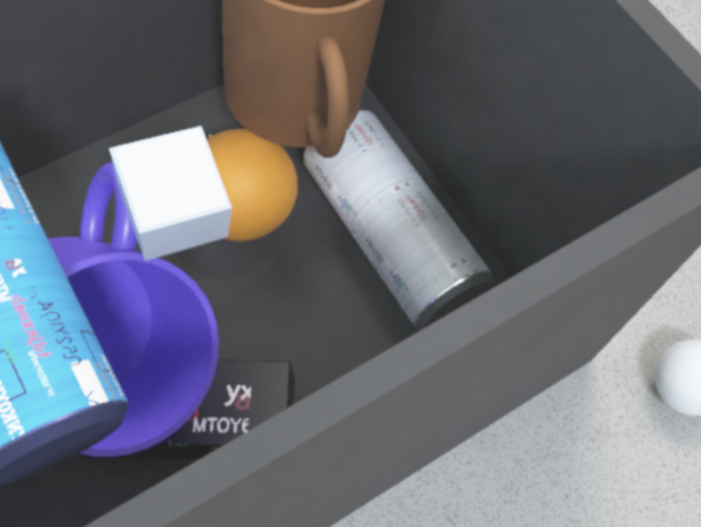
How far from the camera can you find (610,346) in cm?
44.6

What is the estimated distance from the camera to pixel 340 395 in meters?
0.207

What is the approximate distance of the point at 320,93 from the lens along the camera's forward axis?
39.6cm

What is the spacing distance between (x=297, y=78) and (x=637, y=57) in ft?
0.563

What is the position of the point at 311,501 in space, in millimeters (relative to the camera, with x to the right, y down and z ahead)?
(-16, 94, 292)

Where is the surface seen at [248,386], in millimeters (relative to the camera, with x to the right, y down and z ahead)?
(-53, 65, 394)

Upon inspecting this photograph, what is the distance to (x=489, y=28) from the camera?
0.353 metres

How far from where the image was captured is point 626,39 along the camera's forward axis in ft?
0.901

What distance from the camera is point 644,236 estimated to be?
9.02 inches

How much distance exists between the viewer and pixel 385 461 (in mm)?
314

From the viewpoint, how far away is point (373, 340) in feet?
1.456

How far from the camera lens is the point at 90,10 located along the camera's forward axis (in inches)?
16.55

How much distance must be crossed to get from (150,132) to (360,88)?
163mm

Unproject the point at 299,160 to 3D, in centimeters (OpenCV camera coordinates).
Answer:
(-3.3, -6.7, 49.8)
